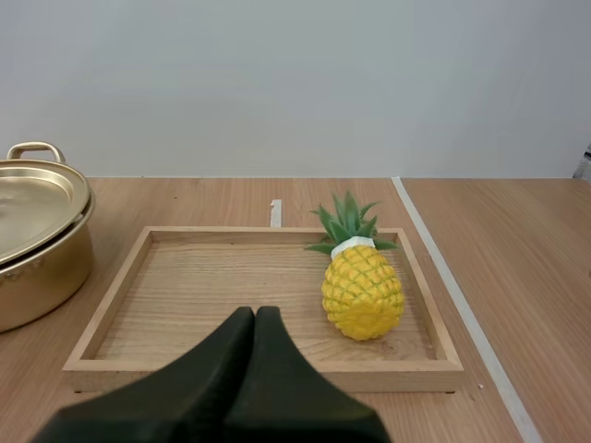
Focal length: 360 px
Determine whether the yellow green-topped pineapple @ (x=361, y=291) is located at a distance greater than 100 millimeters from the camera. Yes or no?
yes

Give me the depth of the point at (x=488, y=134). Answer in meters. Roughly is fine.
0.47 meters

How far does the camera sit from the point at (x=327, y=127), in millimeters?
462 millimeters

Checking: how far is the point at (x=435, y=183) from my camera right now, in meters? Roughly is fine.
0.50 meters

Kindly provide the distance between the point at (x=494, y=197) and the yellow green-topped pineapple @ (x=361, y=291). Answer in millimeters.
323 millimeters

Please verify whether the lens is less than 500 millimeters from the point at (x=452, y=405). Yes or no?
yes

